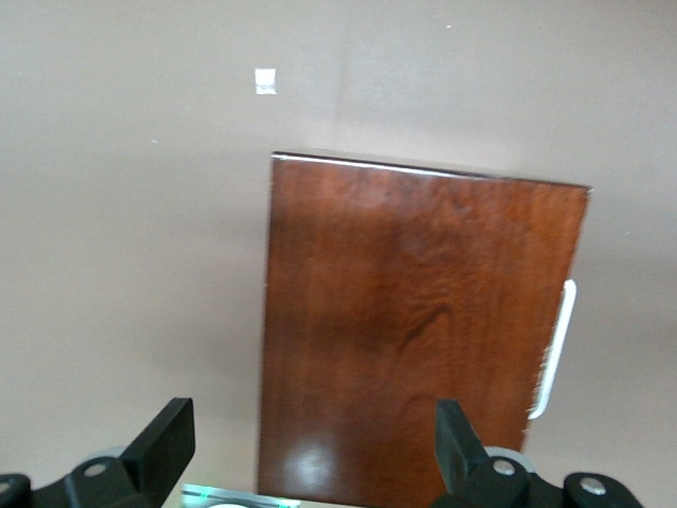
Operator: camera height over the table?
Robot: Approximately 545 millimetres
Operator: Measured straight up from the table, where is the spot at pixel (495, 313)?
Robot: Approximately 210 millimetres
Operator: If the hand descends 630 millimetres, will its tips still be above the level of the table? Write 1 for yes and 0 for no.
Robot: 0
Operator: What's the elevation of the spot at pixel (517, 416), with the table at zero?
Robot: Approximately 209 millimetres
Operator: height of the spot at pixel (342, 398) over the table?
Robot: Approximately 208 millimetres
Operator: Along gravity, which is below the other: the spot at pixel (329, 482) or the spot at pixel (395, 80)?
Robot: The spot at pixel (395, 80)
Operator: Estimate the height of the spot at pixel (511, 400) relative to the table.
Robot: Approximately 209 millimetres
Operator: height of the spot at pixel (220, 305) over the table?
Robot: Approximately 0 millimetres
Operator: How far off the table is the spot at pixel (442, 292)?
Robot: Approximately 209 millimetres
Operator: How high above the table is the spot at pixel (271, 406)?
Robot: Approximately 208 millimetres
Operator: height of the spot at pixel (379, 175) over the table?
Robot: Approximately 209 millimetres
